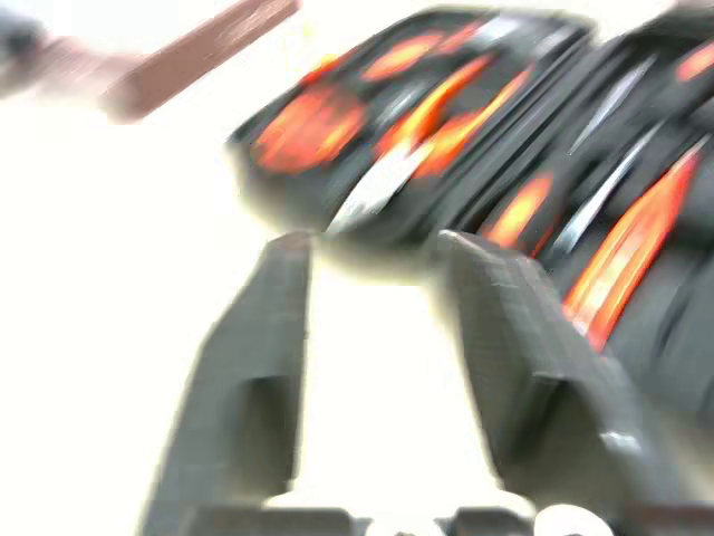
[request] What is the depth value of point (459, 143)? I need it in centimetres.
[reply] About 25.1 centimetres from the camera.
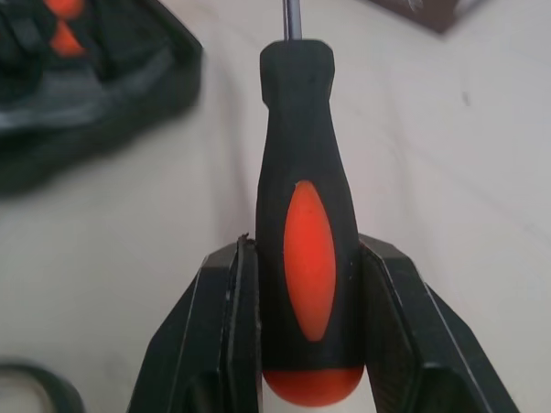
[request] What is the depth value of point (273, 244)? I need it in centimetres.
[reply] About 8.1 centimetres from the camera.
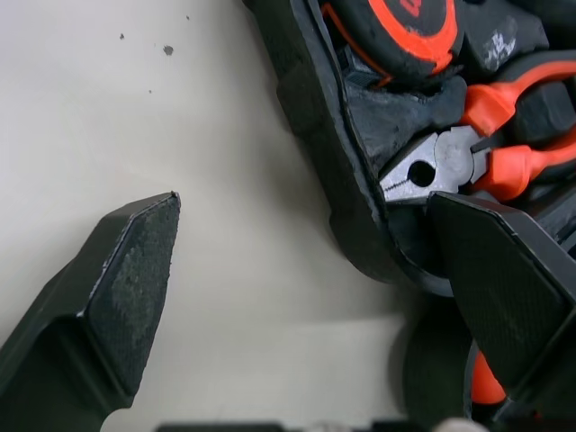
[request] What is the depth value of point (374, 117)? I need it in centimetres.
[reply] About 10.9 centimetres from the camera.
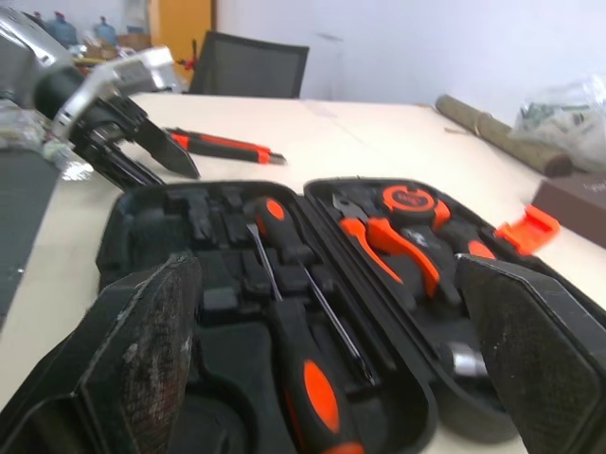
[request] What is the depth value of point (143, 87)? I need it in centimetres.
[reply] About 33.3 centimetres from the camera.
